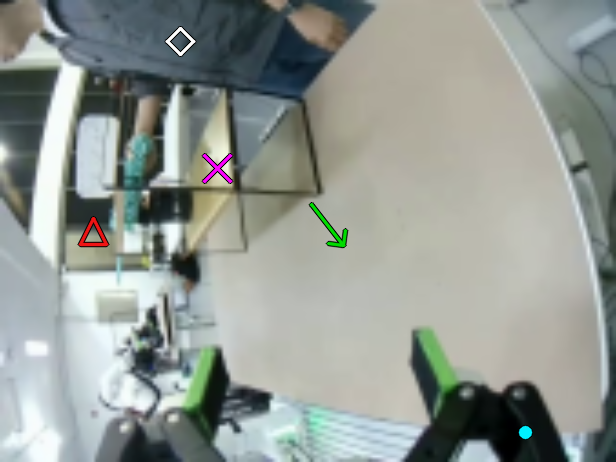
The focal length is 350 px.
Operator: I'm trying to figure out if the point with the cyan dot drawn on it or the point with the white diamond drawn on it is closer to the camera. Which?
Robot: point with the cyan dot drawn on it
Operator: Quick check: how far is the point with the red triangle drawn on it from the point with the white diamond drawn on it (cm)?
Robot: 425.5
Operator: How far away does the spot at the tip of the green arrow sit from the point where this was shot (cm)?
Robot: 55.7
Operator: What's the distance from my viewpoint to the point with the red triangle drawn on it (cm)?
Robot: 401.0
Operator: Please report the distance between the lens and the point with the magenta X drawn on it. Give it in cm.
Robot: 55.2
